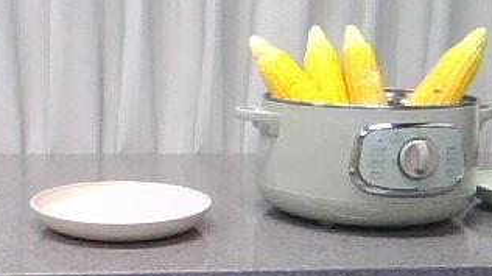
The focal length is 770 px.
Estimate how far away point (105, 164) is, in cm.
119.0
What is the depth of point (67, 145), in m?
1.283
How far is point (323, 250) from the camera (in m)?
0.754
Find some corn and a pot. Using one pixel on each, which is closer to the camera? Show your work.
Corn: at (446, 84), depth: about 86.2 cm
Pot: at (380, 166), depth: about 77.1 cm
Depths: 77.1 < 86.2
Closer: pot
